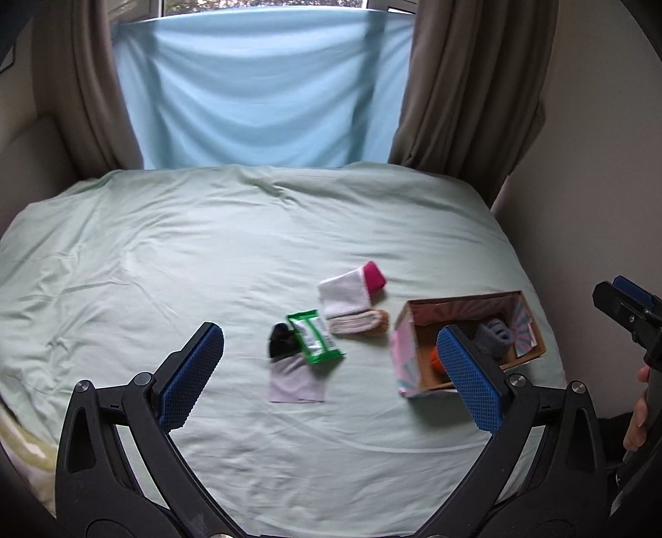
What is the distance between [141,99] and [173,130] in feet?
0.770

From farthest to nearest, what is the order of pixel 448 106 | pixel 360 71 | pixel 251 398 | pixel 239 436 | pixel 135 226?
pixel 360 71 > pixel 448 106 > pixel 135 226 > pixel 251 398 > pixel 239 436

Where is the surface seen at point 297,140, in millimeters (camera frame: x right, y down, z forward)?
(-141, -480, 971)

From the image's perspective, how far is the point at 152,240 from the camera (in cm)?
56.7

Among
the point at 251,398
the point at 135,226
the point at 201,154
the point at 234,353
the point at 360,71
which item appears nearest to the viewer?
the point at 251,398

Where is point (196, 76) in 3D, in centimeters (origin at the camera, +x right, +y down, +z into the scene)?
(-52.1, -69.5, 69.3)

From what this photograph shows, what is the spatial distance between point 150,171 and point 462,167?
49.04 inches

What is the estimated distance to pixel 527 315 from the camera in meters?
0.430

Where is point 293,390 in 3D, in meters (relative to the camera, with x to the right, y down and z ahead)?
(-0.067, 0.235, 0.404)

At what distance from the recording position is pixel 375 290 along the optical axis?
1.746ft

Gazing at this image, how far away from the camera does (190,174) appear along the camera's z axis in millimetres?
755

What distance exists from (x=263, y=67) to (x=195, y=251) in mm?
706

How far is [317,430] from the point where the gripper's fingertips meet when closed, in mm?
346

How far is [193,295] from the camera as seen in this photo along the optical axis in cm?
49.1

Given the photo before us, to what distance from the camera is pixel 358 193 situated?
2.442ft

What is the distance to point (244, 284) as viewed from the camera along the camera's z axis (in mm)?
531

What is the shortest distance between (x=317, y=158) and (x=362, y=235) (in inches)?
21.58

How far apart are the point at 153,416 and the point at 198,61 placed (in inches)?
42.67

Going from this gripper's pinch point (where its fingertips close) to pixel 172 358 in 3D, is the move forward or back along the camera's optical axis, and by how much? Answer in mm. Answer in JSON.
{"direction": "back", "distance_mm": 56}

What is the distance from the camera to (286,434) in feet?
1.144

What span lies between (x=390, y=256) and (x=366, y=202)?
202 mm

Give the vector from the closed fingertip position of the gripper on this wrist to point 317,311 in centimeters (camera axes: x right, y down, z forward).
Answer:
(-3.0, 7.4, 38.4)

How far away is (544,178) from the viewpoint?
0.652 meters

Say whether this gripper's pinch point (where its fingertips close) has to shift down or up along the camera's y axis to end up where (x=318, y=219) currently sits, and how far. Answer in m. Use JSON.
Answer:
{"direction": "up", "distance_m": 0.136}

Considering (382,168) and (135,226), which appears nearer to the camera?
(135,226)

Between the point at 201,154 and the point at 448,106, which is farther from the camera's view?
the point at 201,154

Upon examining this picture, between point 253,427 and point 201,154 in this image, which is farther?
point 201,154
